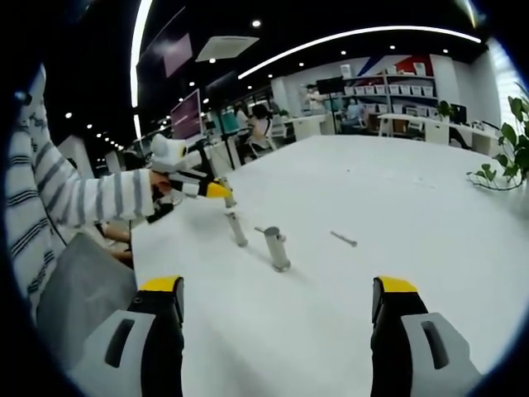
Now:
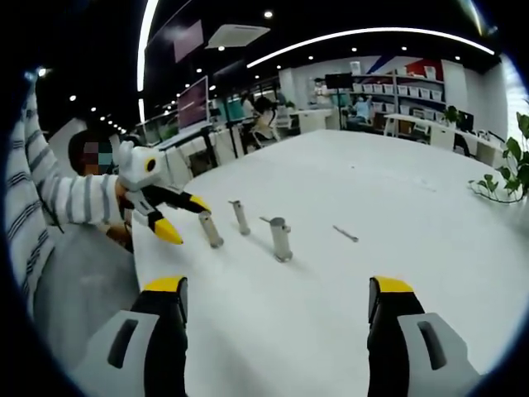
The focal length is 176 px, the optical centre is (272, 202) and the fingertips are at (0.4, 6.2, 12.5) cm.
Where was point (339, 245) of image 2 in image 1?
[337, 250]
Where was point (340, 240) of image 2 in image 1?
[338, 245]
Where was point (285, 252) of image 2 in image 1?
[282, 262]
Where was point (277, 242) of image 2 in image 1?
[273, 252]
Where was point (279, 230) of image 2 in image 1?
[274, 239]
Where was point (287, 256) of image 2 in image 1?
[285, 266]
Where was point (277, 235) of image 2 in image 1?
[272, 245]
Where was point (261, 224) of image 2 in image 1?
[256, 235]
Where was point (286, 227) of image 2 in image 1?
[281, 237]
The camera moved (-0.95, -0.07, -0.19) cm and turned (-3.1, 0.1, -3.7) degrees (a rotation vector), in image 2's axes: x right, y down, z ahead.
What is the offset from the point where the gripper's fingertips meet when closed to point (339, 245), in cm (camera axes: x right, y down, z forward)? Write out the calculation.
Same point in image 1: (337, 250)
Lens distortion: small
Without the rotation = (337, 250) rotated by (3.1, -0.1, 3.7) degrees = (333, 244)
Disparity in x = 333 - 339 = -6 px, too small to triangulate
Depth: about 24.1 cm
Right of the camera: about 9.9 cm
Down from the camera: about 6.3 cm
From the fingertips = (right, down, depth) - fingertips = (9.9, 6.3, 24.1) - (0.4, 6.2, 12.5) = (9.5, 0.1, 11.6) cm
Between the fingers? no
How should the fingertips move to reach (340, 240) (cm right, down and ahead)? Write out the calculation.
Same point in image 1: (338, 245)
Lens distortion: small
Without the rotation = (338, 245) rotated by (3.1, -0.1, 3.7) degrees = (334, 239)
Disparity in x = 334 - 340 = -6 px, too small to triangulate
Depth: about 24.8 cm
Right of the camera: about 10.2 cm
Down from the camera: about 5.8 cm
From the fingertips = (right, down, depth) - fingertips = (10.2, 5.8, 24.8) - (0.4, 6.2, 12.5) = (9.8, -0.4, 12.3) cm
Between the fingers? no
